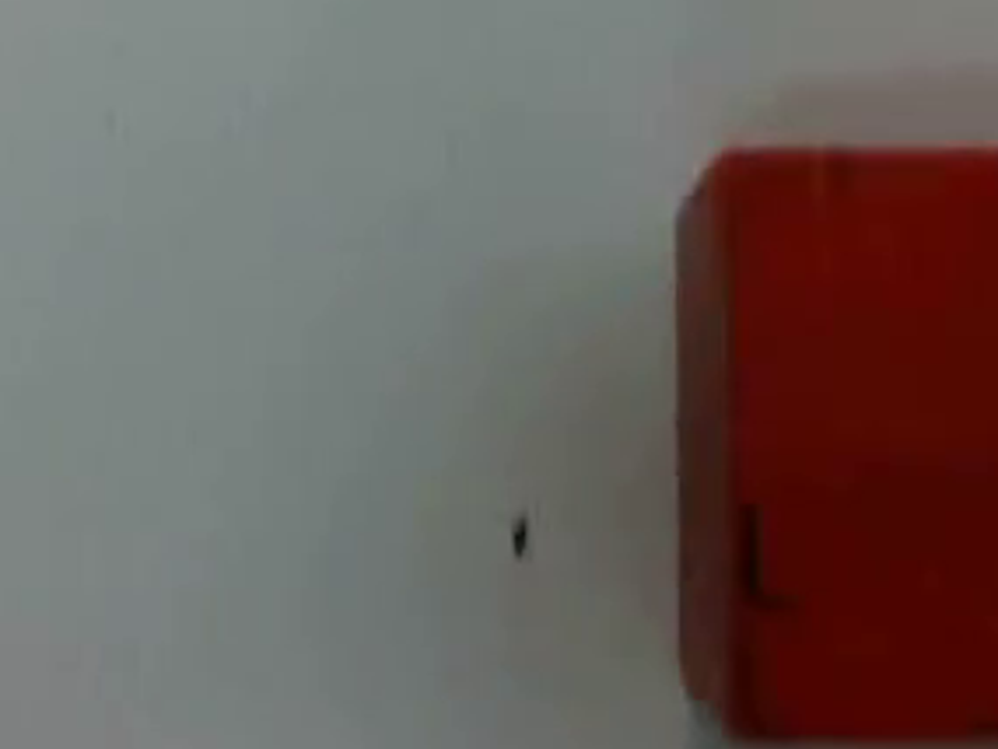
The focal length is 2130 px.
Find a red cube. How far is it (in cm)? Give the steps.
Location: (992, 442)
Endpoints: (989, 148), (989, 743)
Size in pixels = 743 − 148 = 595 px
Real size ≈ 5.0 cm
Distance = focal length × real size ÷ size in pixels = 2130 × 5.0 ÷ 595 = 17.9 cm
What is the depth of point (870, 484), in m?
0.18
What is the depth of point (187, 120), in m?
0.23
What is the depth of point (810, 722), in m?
0.17
